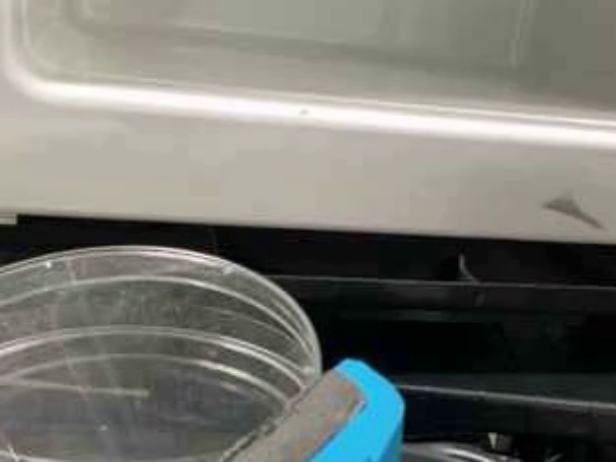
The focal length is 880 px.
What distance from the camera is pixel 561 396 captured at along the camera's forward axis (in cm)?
26.7

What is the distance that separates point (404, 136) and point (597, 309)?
0.083 metres

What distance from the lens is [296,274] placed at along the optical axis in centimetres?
26.8

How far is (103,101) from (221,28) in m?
0.281

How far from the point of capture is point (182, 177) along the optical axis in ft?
0.829

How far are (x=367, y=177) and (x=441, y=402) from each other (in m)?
0.071

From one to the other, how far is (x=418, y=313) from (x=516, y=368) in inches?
1.62

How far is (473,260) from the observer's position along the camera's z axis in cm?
28.2

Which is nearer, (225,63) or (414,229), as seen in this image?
(414,229)

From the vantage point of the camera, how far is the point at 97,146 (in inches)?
9.68

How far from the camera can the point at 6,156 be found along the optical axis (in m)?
0.242

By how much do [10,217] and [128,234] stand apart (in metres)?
0.033

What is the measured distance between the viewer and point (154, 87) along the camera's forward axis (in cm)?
25.5

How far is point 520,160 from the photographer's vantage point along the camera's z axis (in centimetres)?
27.1

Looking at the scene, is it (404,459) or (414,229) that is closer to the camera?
(404,459)

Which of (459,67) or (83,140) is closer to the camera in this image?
(83,140)

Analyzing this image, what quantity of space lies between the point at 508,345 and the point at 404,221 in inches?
2.42

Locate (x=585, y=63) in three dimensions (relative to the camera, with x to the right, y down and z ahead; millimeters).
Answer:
(149, -90, 479)

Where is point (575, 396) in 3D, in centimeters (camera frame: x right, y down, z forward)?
(8.3, 5.1, 26.8)

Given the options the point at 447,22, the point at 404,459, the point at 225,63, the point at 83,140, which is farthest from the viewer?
the point at 447,22

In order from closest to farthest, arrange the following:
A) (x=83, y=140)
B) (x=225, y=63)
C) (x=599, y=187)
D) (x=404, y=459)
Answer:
(x=404, y=459) → (x=83, y=140) → (x=599, y=187) → (x=225, y=63)

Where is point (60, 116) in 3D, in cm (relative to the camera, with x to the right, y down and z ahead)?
(-6.6, -3.0, 24.2)

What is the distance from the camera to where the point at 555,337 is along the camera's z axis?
30.3cm
